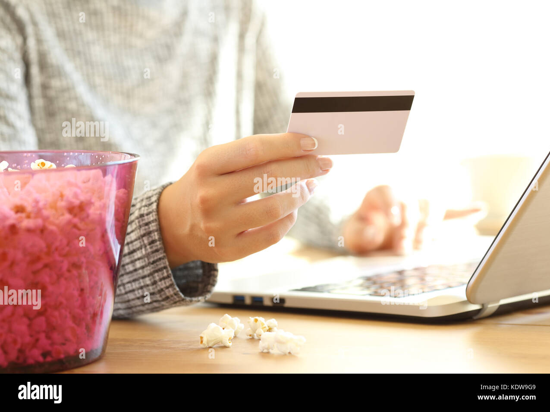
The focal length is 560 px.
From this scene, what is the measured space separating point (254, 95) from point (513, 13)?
4.76ft

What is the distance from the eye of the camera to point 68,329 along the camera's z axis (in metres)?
0.45

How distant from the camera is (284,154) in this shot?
0.55 meters

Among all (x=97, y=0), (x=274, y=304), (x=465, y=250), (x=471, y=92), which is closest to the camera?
(x=274, y=304)

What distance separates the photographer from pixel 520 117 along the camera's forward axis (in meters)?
2.49

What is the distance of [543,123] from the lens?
2432 millimetres

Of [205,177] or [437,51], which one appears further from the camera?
[437,51]

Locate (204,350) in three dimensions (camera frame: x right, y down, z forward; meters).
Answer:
(-0.07, 0.13, 0.52)

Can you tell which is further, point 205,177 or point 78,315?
point 205,177

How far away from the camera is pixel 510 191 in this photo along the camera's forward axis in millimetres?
1300

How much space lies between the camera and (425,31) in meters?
2.76

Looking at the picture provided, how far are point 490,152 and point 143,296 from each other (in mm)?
2247

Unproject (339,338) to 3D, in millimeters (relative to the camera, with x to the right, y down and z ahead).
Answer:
(63, 129, 545)

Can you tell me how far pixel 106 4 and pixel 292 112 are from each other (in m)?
0.87

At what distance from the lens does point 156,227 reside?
0.63 m

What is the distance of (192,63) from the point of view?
141 centimetres

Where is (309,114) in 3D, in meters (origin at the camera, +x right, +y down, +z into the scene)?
(0.03, -0.09, 0.52)

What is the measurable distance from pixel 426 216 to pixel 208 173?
2.47 ft

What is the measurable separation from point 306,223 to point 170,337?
2.81 ft

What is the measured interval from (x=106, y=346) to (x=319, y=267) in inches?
18.5

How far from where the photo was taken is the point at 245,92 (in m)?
1.56
